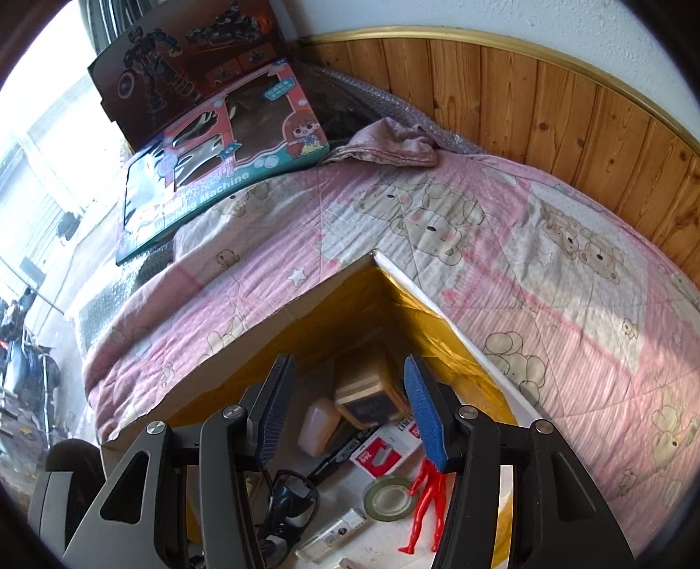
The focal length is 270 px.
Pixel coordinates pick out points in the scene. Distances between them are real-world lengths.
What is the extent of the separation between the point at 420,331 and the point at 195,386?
0.176 m

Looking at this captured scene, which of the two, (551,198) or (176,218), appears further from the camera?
(176,218)

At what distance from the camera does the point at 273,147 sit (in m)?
0.391

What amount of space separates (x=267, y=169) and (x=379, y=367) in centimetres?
34.4

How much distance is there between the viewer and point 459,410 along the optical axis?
3.00 inches

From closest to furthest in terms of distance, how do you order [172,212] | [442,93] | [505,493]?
[505,493] < [442,93] < [172,212]

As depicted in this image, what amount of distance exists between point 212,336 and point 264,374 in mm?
149

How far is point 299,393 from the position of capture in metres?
0.255

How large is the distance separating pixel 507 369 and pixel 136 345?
52.1 cm

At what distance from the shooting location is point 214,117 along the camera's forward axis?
0.426 m

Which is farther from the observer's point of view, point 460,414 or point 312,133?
point 312,133

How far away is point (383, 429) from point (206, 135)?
57.7cm

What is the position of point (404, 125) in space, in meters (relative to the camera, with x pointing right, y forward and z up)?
(0.109, 0.431, 0.308)

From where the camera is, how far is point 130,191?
0.436 m

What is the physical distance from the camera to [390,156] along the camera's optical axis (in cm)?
38.1

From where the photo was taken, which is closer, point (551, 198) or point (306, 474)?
point (306, 474)

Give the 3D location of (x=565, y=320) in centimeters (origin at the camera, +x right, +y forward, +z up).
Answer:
(25.0, 23.1, -3.5)

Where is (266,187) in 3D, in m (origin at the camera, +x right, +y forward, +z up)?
(-0.126, 0.388, 0.160)

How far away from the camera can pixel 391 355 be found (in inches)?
9.88

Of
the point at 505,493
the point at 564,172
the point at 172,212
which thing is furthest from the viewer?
the point at 172,212

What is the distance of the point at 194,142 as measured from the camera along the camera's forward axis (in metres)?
0.428

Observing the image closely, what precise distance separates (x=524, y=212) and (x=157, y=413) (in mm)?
488

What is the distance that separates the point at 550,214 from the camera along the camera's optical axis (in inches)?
12.06
